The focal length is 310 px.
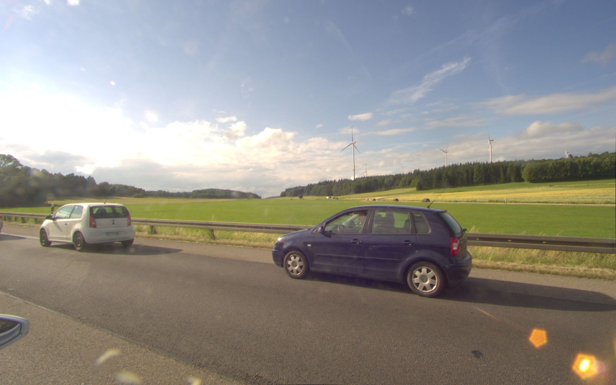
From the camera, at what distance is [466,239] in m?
5.01

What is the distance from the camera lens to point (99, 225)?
9737mm

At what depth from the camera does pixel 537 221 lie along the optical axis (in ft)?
124

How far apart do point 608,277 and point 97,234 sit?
12.9m

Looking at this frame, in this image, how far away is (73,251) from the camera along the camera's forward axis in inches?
375

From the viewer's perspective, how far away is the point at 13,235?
1394cm

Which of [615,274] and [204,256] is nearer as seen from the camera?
[615,274]

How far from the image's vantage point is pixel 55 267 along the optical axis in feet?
23.5

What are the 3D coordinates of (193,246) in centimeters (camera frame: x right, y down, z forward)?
(-391, 158, 1073)

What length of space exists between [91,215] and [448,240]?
10.1 m

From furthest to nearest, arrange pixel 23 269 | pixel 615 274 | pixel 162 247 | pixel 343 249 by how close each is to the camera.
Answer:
pixel 162 247 > pixel 23 269 > pixel 615 274 > pixel 343 249

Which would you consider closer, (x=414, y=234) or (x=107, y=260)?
(x=414, y=234)

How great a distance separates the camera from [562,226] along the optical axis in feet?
104

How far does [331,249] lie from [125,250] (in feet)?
24.4

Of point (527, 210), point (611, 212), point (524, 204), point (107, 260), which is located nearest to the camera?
point (107, 260)

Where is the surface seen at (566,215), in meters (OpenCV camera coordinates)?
(38.54, 2.38, 47.04)

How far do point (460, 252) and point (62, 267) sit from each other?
834cm

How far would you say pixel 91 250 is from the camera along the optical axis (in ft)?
32.5

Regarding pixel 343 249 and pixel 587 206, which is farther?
pixel 587 206

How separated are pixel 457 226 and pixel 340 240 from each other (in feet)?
7.19

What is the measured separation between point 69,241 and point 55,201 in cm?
1280

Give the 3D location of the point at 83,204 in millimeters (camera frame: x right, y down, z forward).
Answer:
(-7201, 203, 10077)

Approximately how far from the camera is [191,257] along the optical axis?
867cm
